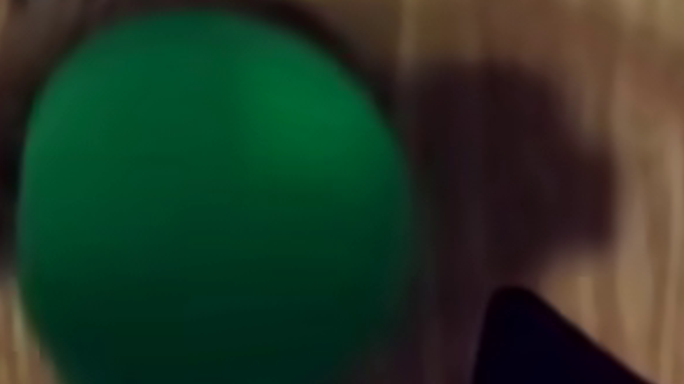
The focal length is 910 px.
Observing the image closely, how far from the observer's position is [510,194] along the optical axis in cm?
16.9

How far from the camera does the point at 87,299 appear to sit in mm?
128

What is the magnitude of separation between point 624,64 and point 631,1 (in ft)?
0.039

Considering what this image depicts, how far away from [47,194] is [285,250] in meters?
0.035

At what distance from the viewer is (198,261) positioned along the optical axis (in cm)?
12.7

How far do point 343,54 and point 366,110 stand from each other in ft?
0.090

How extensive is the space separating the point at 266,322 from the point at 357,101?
3.5cm

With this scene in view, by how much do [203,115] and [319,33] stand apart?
3.9 centimetres

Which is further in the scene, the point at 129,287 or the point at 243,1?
the point at 243,1

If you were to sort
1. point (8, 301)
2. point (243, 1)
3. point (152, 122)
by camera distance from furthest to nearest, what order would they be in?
point (8, 301)
point (243, 1)
point (152, 122)

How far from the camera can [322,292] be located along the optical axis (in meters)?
0.131

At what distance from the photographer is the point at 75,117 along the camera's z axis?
127 mm

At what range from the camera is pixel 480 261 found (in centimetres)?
17.5

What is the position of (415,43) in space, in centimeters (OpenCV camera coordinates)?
(1.3, -2.6, 15.8)

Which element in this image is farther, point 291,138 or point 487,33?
point 487,33

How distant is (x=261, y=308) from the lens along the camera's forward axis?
0.131 m

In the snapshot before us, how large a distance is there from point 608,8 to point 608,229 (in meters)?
0.044

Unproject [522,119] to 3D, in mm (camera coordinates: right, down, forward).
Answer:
(33, -13, 164)

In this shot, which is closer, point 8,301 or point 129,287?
point 129,287

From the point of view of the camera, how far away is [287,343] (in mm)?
134

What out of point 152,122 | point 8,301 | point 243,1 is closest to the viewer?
point 152,122

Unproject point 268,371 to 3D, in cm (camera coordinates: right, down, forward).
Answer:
(-1.1, 2.7, 13.6)

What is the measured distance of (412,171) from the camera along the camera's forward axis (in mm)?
168
